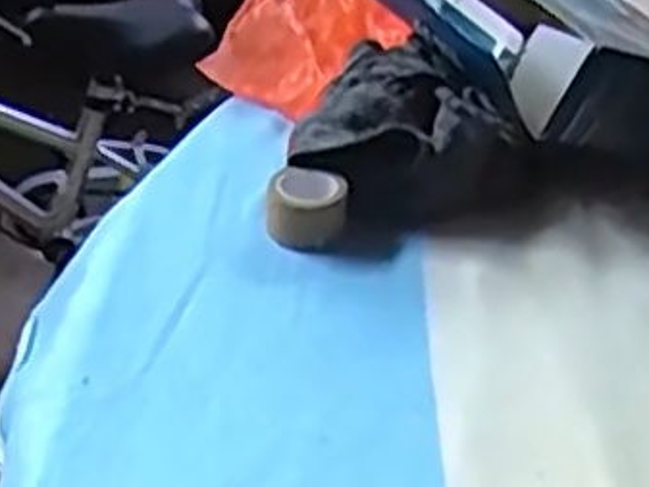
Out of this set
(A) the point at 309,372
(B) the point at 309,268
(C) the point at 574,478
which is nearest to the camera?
(C) the point at 574,478

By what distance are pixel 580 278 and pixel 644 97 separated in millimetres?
104

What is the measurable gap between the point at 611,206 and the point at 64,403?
11.67 inches

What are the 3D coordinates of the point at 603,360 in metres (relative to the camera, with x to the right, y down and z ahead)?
(0.115, 0.048, 0.507)

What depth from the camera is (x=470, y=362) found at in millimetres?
507

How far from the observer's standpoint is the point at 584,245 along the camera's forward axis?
585mm

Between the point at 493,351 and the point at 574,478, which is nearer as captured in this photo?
the point at 574,478

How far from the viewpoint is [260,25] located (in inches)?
28.06

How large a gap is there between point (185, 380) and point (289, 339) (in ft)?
0.171

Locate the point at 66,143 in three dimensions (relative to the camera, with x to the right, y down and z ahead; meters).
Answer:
(-0.354, -0.137, 1.651)

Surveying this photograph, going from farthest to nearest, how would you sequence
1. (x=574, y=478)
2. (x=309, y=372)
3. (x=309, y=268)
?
(x=309, y=268) > (x=309, y=372) > (x=574, y=478)

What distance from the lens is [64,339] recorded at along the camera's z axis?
0.515 m

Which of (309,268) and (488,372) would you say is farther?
(309,268)

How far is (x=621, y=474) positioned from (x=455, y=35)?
9.22 inches

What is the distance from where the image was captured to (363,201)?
57.1 cm

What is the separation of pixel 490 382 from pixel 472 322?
0.138 feet

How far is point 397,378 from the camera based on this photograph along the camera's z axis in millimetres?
500

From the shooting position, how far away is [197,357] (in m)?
0.503

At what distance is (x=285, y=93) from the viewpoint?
692 millimetres

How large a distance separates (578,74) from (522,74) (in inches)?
1.02

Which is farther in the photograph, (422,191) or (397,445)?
(422,191)

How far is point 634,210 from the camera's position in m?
0.616

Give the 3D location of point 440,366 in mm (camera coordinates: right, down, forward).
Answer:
(48, 51, 506)
